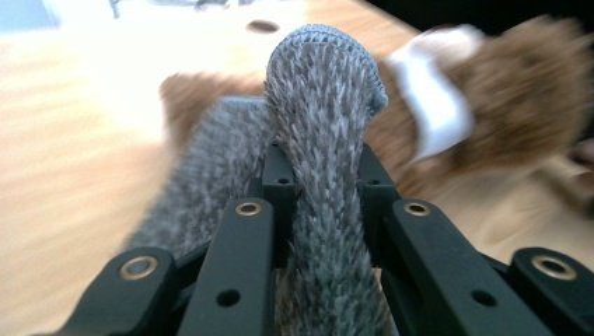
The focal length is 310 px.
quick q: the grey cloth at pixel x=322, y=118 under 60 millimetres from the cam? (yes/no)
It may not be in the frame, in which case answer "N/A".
No
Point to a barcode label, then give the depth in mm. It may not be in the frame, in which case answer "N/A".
N/A
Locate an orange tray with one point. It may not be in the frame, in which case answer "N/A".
N/A
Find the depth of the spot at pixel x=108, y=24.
Roughly 419 millimetres
